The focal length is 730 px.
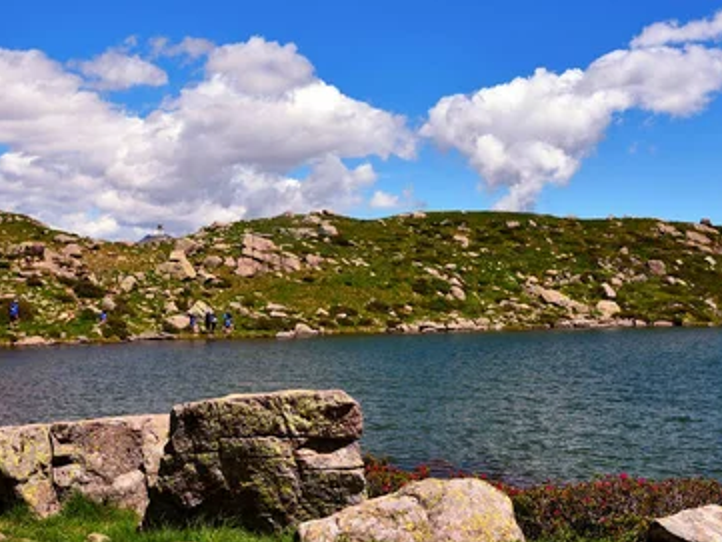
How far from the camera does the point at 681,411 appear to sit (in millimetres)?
42860

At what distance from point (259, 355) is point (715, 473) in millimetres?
46570

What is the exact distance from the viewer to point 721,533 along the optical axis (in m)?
12.6

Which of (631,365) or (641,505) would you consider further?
(631,365)

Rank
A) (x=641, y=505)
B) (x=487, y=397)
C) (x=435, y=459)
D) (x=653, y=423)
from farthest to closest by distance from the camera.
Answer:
1. (x=487, y=397)
2. (x=653, y=423)
3. (x=435, y=459)
4. (x=641, y=505)

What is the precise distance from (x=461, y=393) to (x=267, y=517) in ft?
107

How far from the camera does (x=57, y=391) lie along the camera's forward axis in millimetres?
45856

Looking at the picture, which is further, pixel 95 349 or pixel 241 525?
pixel 95 349

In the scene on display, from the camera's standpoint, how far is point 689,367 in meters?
63.9

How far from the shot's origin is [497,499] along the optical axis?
15603 millimetres

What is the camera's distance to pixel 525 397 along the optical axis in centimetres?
4739

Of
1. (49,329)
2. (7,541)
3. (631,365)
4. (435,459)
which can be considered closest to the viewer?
(7,541)

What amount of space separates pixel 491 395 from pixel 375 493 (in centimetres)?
2848

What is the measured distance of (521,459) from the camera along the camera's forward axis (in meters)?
31.8

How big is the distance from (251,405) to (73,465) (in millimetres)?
5584

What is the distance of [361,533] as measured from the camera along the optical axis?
1421 centimetres

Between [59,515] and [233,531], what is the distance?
4.75 m

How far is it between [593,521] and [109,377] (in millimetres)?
43127

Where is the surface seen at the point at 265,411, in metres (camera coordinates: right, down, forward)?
(-2.23, 3.24, 16.80)

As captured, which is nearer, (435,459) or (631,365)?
(435,459)

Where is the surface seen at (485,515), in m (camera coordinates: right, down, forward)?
(2.46, 4.88, 14.87)

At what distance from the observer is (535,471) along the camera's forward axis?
29930mm

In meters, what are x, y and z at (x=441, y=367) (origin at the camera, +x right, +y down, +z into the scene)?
(6.59, 8.03, 61.66)
